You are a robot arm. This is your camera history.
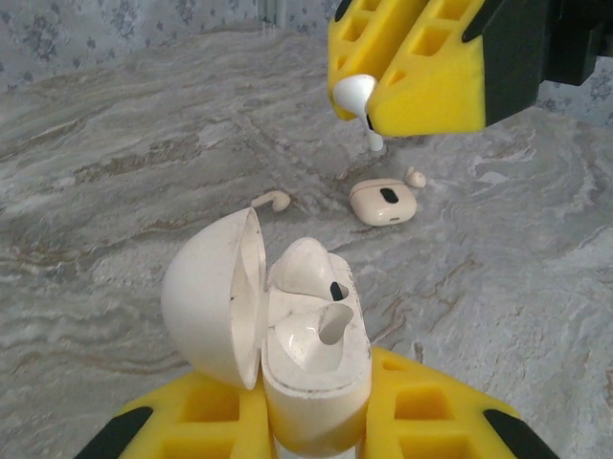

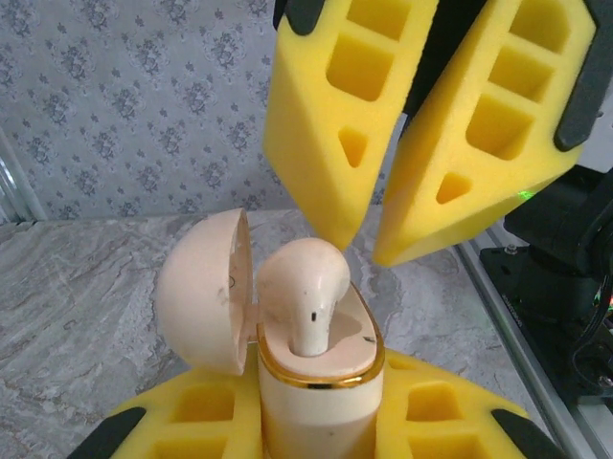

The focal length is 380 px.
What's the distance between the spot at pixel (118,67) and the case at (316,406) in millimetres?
Roughly 601 millimetres in a straight line.
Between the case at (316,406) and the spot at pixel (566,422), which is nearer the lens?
The case at (316,406) is nearer the lens.
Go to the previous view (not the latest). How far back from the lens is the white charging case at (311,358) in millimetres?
Roughly 65 millimetres.
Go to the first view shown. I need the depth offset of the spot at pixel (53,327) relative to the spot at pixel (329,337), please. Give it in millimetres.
Depth difference is 155 millimetres.
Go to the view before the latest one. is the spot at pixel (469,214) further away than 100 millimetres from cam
Yep
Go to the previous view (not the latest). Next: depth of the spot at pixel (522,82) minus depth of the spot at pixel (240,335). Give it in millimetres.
The spot at pixel (522,82) is farther by 48 millimetres.
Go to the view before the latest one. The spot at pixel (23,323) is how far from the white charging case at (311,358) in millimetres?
About 233 millimetres, straight-line.
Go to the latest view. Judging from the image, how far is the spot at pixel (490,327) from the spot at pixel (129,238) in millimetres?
They're about 476 millimetres apart.
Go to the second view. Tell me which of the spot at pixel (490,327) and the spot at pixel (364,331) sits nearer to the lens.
The spot at pixel (364,331) sits closer.
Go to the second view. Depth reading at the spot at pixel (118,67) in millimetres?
It's about 529 millimetres away.
